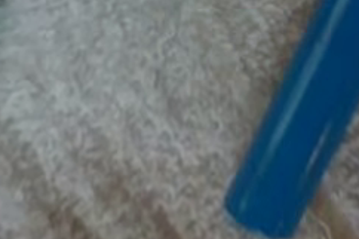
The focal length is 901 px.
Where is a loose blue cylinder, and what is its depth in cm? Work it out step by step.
Pixel: (319, 95)
Opposite edges: (281, 80), (353, 116)
Apparent span = sqrt((353 - 281)^2 + (116 - 80)^2) = 80 px
Physical span: about 1.7 cm
Depth = focal length * physical span / apparent span = 901 * 1.7 / 80 = 19.1 cm
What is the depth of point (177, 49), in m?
0.217
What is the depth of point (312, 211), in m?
0.217
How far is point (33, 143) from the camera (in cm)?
23.1
